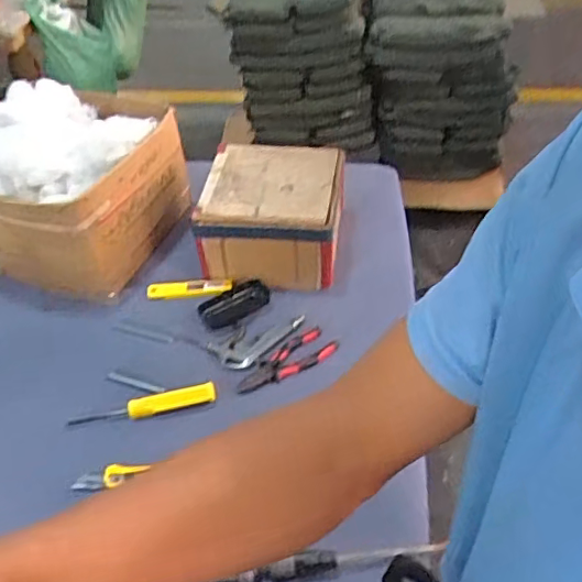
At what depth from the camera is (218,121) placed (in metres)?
2.783

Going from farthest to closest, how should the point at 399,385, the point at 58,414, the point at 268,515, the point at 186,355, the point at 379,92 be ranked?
the point at 379,92 → the point at 186,355 → the point at 58,414 → the point at 399,385 → the point at 268,515

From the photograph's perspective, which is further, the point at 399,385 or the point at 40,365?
the point at 40,365

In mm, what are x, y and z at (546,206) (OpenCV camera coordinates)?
(122, -41, 299)

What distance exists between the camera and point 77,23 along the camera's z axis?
2229mm

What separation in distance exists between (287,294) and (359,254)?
145 mm

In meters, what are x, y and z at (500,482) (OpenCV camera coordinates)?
(0.113, 0.104, 0.334)

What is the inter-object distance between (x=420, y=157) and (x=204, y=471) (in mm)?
1920

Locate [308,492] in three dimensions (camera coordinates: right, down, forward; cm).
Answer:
(1.0, 11.4, 34.8)

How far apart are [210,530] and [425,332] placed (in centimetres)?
16.2

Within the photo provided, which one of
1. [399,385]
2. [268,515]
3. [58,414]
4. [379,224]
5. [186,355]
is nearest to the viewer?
[268,515]

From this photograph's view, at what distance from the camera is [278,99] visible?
2.058m

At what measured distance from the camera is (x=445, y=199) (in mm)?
2145

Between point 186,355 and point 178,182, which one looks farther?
point 178,182

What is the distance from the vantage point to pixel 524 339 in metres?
0.306

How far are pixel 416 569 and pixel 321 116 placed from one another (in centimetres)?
179.1

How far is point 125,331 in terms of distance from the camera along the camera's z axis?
945 mm

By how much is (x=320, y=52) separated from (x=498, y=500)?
187.5cm

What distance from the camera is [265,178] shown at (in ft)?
3.226

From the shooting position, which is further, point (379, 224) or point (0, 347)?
point (379, 224)

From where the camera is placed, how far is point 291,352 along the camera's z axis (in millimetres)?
885

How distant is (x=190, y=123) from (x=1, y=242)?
184.5cm

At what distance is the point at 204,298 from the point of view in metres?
0.992
